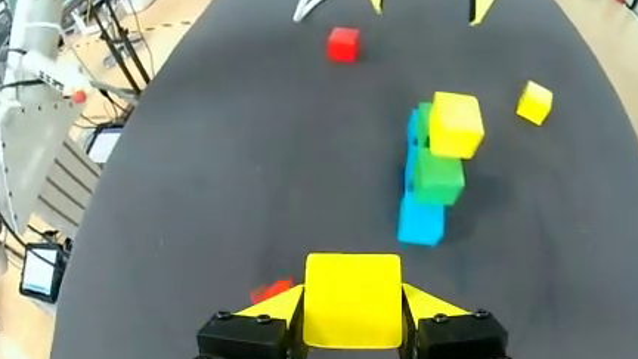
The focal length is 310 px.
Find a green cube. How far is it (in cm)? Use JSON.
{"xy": [437, 175], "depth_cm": 20.2}
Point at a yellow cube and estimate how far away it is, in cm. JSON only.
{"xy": [352, 290], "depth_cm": 8.3}
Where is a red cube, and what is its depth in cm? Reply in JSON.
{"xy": [346, 39], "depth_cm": 32.9}
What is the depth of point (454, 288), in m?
0.220
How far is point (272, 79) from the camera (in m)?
0.335
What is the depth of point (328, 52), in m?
0.360
